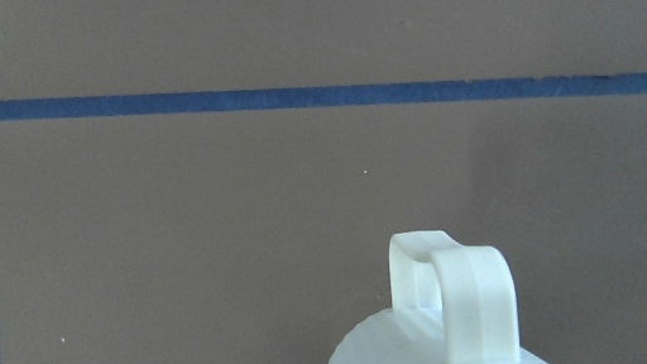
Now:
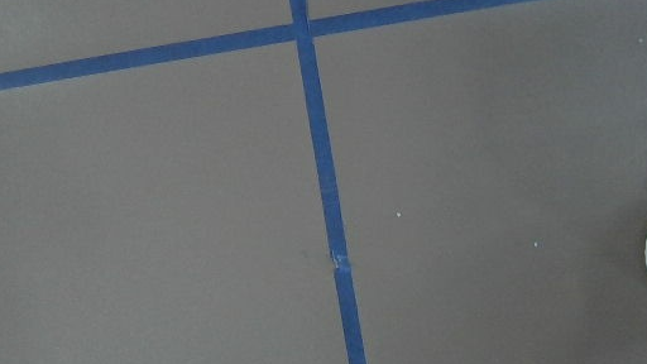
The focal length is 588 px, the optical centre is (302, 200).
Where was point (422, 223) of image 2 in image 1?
[90, 353]
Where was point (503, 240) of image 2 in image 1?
out of view
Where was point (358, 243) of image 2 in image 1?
out of view
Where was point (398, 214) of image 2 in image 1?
[64, 339]
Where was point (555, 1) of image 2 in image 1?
[271, 115]
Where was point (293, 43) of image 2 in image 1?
out of view
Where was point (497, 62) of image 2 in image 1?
[197, 176]
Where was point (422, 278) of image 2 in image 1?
out of view
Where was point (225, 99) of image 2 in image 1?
out of view
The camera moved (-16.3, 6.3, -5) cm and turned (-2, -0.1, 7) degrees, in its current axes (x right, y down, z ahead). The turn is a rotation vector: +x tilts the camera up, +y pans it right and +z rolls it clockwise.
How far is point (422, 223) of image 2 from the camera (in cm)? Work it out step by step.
In image 1: (90, 353)
Lens distortion: small
Corrected for the turn = (90, 353) rotated by (2, 0.1, -7) degrees = (112, 356)
Disparity in x = 112 − 422 = -310 px
Pixels from centre = 112 − 302 = -190 px
Depth = (focal length × move right − pixels from centre × move ahead) / disparity = (588 × (-16.3) − (-190) × (-5)) / (-310) = (-9584.4 − 950) / (-310) = -10534.4 / (-310) = 34.0 cm
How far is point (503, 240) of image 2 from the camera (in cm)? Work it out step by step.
In image 1: out of view, so can't triangulate
Depth ≈ 33.7 cm
